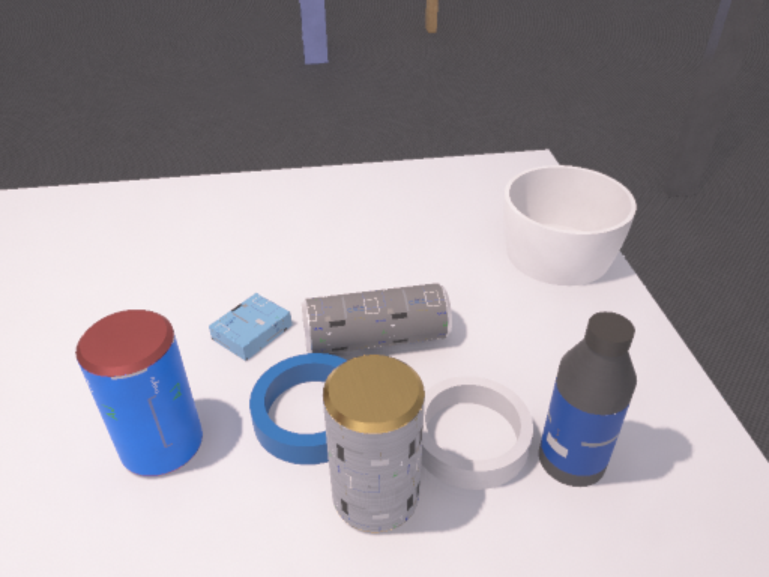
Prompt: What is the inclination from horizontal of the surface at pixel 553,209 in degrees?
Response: 79

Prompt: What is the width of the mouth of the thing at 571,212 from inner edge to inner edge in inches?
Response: 4.9

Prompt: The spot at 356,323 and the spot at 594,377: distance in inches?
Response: 8.7

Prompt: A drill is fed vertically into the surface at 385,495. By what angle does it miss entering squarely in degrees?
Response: 90

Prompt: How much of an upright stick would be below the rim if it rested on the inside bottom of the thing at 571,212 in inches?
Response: 2.8

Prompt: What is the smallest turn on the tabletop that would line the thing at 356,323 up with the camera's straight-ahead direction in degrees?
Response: 80

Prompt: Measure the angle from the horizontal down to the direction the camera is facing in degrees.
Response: 40

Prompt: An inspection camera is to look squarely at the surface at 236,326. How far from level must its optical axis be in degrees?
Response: 90

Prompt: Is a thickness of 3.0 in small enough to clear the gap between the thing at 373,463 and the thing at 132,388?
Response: yes

